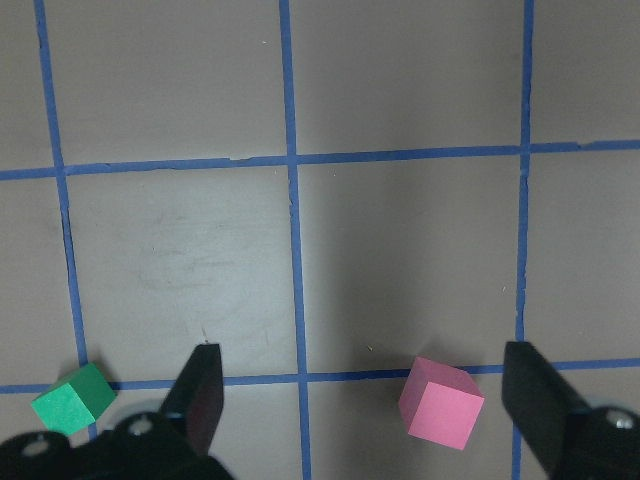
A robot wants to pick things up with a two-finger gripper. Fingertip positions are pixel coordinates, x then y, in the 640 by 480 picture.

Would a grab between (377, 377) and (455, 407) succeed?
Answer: No

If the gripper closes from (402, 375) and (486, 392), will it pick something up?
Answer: Yes

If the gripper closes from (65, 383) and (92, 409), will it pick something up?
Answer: No

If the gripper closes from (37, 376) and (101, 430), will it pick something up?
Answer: Yes

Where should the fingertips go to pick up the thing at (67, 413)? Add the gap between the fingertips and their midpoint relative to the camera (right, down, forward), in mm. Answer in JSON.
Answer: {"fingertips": [[51, 371], [106, 421]], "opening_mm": 78, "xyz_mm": [-266, 170, 498]}

